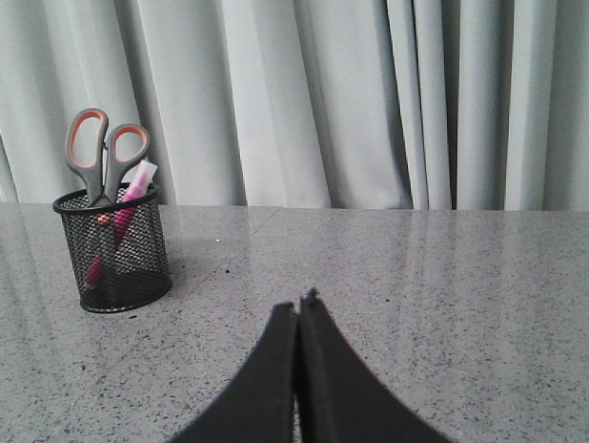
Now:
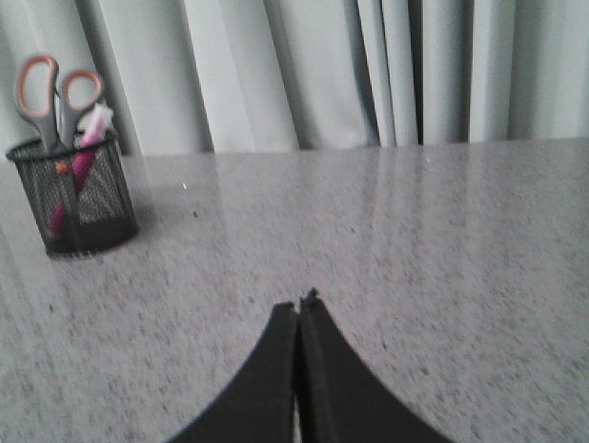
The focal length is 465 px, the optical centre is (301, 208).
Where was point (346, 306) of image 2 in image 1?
hidden
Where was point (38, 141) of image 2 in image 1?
[84, 194]
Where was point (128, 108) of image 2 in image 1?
[168, 160]
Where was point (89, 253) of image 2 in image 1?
[122, 307]
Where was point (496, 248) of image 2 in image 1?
[538, 332]
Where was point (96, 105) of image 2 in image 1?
[142, 161]
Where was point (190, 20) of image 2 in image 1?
[232, 80]
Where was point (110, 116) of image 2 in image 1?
[153, 171]
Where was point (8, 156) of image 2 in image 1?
[54, 207]
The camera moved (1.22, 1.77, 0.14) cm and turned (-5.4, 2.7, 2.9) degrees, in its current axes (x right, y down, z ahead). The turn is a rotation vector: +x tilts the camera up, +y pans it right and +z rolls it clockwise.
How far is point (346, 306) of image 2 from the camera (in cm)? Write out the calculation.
Match in image 1: hidden, so can't triangulate
Depth by eye ≈ 30.2 cm
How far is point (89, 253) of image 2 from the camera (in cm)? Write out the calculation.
Match in image 1: (122, 307)
Lens distortion: small
Corrected for the turn = (122, 307) rotated by (5.4, -2.7, -2.9) degrees = (104, 273)
Shift in y = 273 - 253 = 20 px
Pixels from centre = 273 - 208 = 65 px
Depth = (focal length · move down - pixels from centre · move ahead) / shift = (465 · 1.77 - 65 · 0.14) / 20 = (823.05 - 9.1) / 20 = 813.95 / 20 = 40.7 cm
